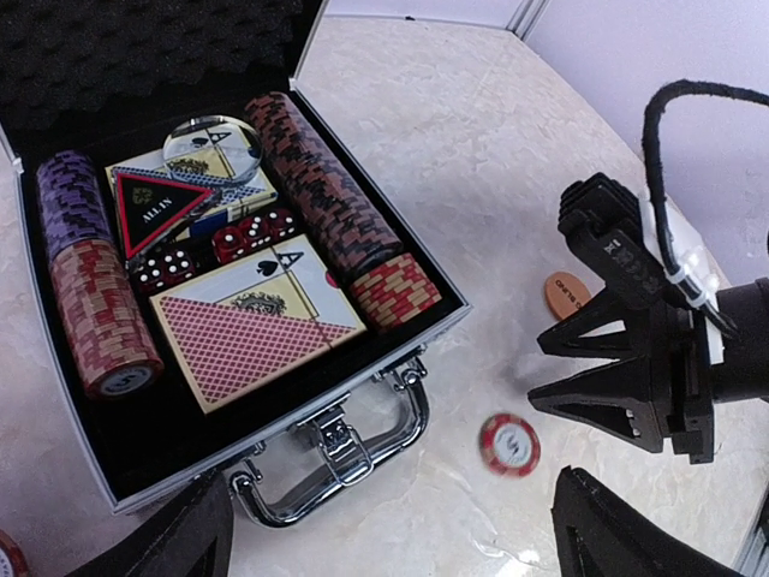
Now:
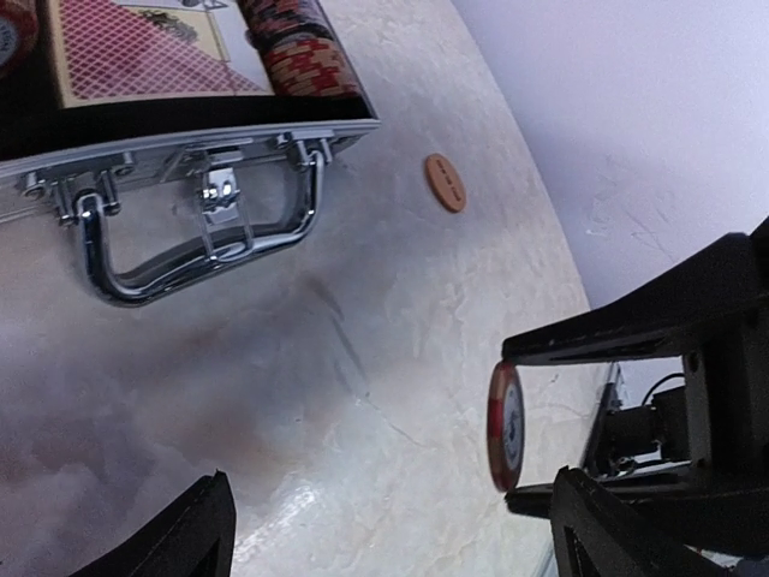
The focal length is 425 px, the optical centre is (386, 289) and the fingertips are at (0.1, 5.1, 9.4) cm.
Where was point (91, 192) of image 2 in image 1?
[241, 474]
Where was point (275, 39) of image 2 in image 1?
[352, 272]
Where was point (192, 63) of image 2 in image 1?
[287, 333]
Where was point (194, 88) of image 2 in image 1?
[294, 357]
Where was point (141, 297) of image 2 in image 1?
[295, 519]
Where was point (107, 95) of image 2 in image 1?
[231, 392]
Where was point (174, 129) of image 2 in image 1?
[286, 411]
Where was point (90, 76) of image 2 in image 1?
[213, 380]
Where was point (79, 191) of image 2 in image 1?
[232, 474]
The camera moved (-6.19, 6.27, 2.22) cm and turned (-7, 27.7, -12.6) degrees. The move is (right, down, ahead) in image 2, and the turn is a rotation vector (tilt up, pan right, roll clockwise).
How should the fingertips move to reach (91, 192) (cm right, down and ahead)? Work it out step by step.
In image 1: (241, 474)
Lens distortion: too large to triangulate
Depth ≈ 9.2 cm
Right of the camera ≈ -7.8 cm
Down from the camera ≈ -2.6 cm
Offset = (right, down, depth) - fingertips = (-7.8, -2.6, 9.2) - (0.1, 5.1, 9.4) = (-7.9, -7.7, -0.2) cm
Between the fingers? no
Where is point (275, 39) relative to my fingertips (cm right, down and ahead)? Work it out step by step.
In image 1: (352, 272)
Lens distortion: too large to triangulate
Depth ≈ 16.2 cm
Right of the camera ≈ -4.9 cm
Down from the camera ≈ -11.1 cm
Offset = (right, down, depth) - fingertips = (-4.9, -11.1, 16.2) - (0.1, 5.1, 9.4) = (-5.0, -16.2, 6.8) cm
Between the fingers? no
